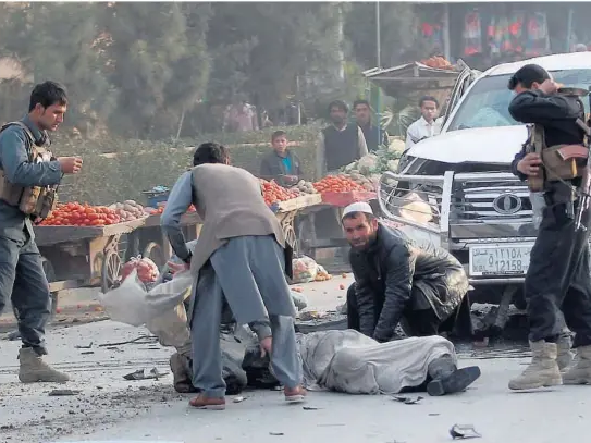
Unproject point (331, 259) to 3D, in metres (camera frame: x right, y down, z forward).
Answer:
(0.47, 0.50, 18.80)

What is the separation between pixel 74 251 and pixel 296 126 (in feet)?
46.9

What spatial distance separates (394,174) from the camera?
11418 millimetres

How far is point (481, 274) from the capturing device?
33.3 feet

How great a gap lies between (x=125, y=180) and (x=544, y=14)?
22316mm

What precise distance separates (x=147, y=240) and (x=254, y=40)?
582 inches

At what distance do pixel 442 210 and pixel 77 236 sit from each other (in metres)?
4.54

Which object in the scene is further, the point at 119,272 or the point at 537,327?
the point at 119,272

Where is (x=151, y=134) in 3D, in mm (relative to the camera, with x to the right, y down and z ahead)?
(-2695, -1633, 26670)

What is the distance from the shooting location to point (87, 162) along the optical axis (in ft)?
58.6

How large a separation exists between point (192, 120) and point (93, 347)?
18.0 m

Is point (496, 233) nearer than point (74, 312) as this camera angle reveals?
Yes

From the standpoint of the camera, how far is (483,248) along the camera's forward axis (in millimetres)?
10167

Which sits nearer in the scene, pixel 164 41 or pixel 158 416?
pixel 158 416

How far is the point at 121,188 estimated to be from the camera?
18878mm

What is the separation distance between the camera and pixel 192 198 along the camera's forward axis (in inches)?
327

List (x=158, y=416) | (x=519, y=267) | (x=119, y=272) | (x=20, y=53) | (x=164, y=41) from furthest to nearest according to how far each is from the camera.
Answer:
(x=164, y=41) → (x=20, y=53) → (x=119, y=272) → (x=519, y=267) → (x=158, y=416)

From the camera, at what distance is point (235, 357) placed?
8691 mm

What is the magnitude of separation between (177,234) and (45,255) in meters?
6.12

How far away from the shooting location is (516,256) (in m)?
10.1

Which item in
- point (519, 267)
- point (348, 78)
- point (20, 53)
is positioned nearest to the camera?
point (519, 267)

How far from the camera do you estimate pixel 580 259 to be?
28.0ft

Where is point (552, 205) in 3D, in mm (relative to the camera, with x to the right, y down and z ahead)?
(1515, -96, 8419)
